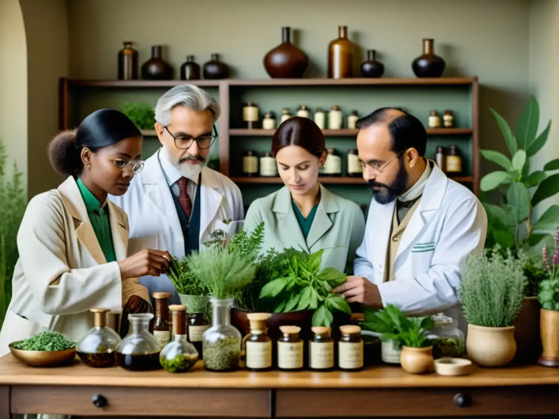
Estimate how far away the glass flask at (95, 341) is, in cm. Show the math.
Endpoints: (98, 308), (98, 367)
Real span ≈ 16.4 cm
Span in the image = 367 - 308 = 59 px
Focal length ≈ 720 px
Depth = focal length * real span / span in the image = 720 * 16.4 / 59 = 200.1 cm
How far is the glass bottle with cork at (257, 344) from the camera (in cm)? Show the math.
Endpoints: (257, 312), (257, 370)
Real span ≈ 15.4 cm
Span in the image = 370 - 312 = 58 px
Depth = focal length * real span / span in the image = 720 * 15.4 / 58 = 191.2 cm
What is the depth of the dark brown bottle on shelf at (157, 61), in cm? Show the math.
Endpoints: (157, 45), (157, 80)
Real span ≈ 27.2 cm
Span in the image = 80 - 45 = 35 px
Depth = focal length * real span / span in the image = 720 * 27.2 / 35 = 559.5 cm
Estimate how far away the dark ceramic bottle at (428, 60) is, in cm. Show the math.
Endpoints: (428, 38), (428, 77)
Real span ≈ 29.7 cm
Span in the image = 77 - 38 = 39 px
Depth = focal length * real span / span in the image = 720 * 29.7 / 39 = 548.3 cm
